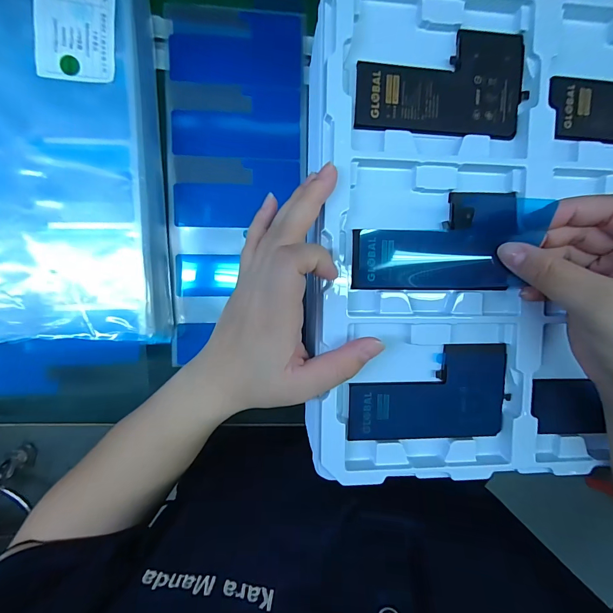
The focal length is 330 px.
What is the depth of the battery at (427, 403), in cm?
22.9
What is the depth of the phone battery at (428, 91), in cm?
21.6
